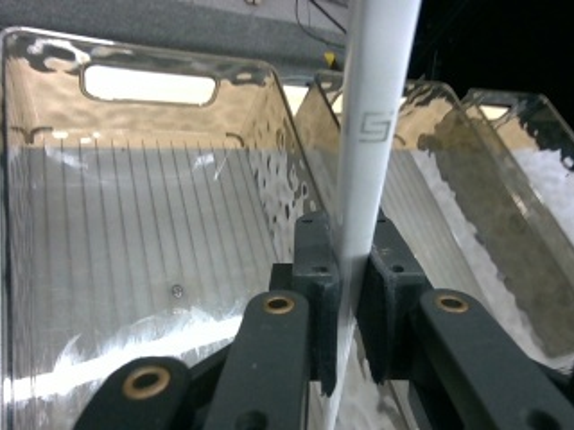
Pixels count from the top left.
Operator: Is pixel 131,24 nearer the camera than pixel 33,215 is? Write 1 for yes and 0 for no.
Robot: 0
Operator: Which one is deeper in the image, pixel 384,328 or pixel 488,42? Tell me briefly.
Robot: Of the two, pixel 488,42 and pixel 384,328, the farther is pixel 488,42.
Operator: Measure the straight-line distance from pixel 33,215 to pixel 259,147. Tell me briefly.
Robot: distance from pixel 33,215 to pixel 259,147 is roughly 15.2 centimetres
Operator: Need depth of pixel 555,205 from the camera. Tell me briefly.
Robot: Seen from the camera, pixel 555,205 lies at a depth of 45.5 centimetres.
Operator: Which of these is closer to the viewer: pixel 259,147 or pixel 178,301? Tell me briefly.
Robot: Between pixel 259,147 and pixel 178,301, the one closer to the camera is pixel 178,301.
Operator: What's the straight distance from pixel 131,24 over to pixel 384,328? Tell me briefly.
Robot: The estimated distance from pixel 384,328 to pixel 131,24 is 147.4 centimetres.
